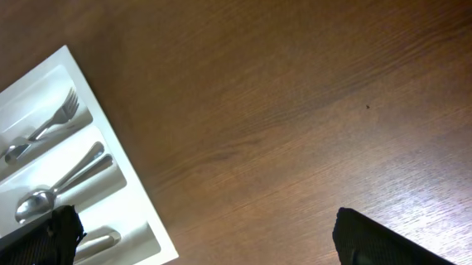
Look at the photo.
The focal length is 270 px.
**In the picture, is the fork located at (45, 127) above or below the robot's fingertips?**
In the picture, the fork located at (45, 127) is above the robot's fingertips.

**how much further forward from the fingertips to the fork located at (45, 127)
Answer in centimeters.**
The fork located at (45, 127) is 32.5 centimeters ahead.

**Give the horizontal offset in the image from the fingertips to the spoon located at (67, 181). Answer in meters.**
Should be 0.227 meters left.

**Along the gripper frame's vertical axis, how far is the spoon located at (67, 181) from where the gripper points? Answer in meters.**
Go 0.201 meters down.

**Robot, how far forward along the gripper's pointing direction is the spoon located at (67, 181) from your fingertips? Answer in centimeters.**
Estimated 28.5 centimeters.

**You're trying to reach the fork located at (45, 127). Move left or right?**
Looks like left.

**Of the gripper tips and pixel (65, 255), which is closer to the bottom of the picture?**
Pixel (65, 255) is nearer the bottom of the picture than the gripper tips.

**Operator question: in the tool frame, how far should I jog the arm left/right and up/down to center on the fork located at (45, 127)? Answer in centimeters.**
Shift 26.5 centimeters left and 12.1 centimeters down.

